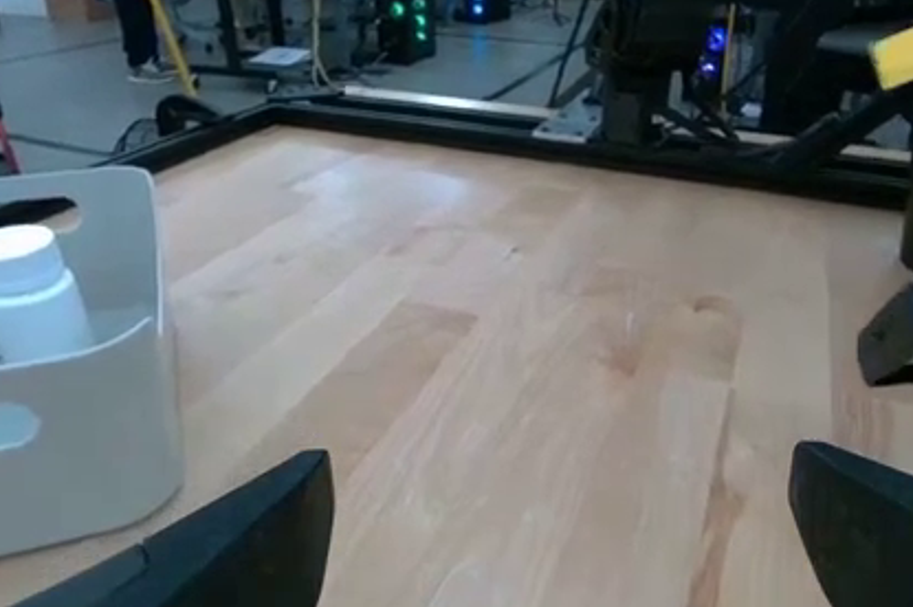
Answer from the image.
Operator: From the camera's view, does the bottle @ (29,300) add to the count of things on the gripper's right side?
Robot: no
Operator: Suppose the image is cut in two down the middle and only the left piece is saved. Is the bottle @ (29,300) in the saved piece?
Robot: yes
